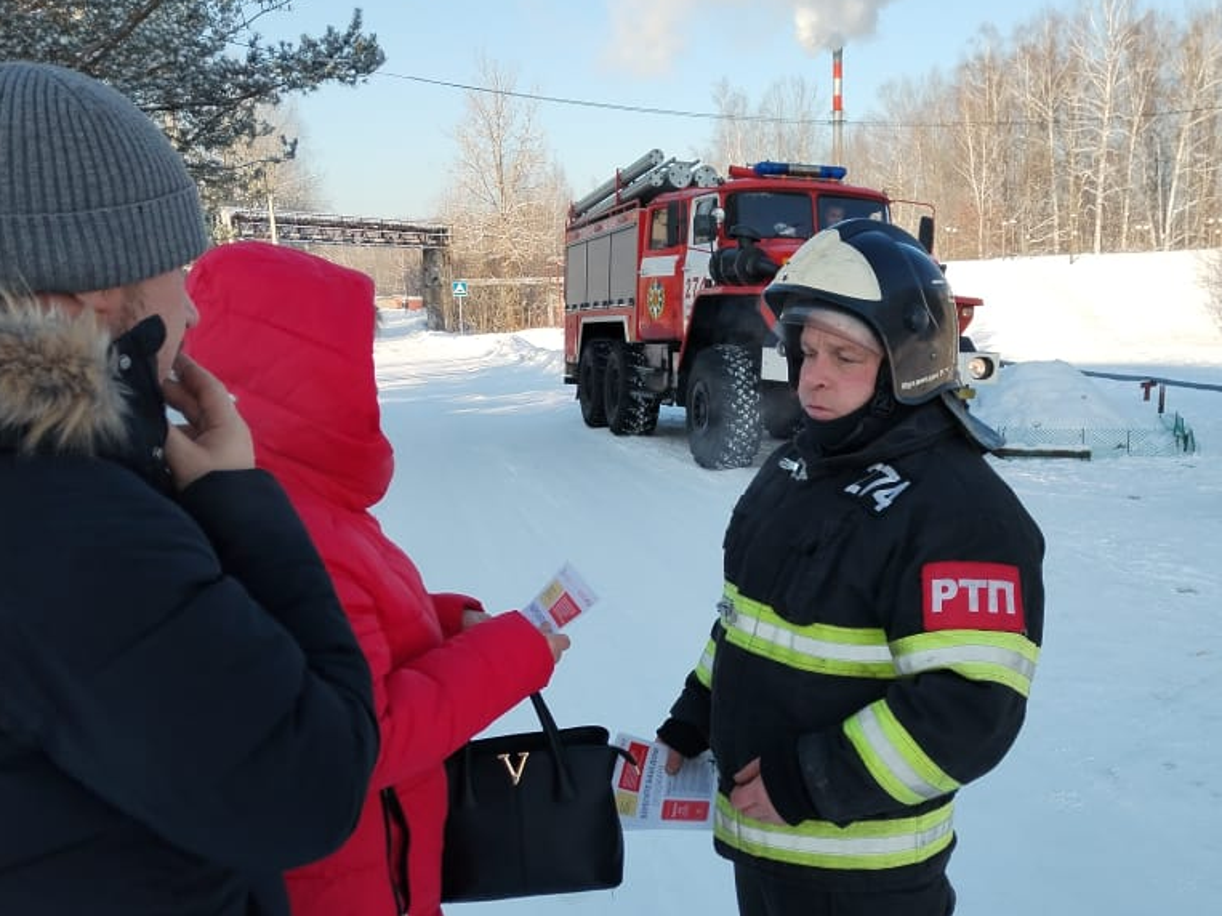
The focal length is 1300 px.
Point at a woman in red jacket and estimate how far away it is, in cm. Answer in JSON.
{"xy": [380, 588], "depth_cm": 187.3}
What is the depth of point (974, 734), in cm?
192.7
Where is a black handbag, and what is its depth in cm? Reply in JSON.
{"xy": [532, 814], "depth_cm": 207.2}
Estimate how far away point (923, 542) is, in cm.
199.5
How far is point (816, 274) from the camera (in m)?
2.223
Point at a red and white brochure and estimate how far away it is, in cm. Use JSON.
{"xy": [662, 788], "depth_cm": 228.3}
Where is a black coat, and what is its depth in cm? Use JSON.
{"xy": [868, 633], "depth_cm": 204.1}
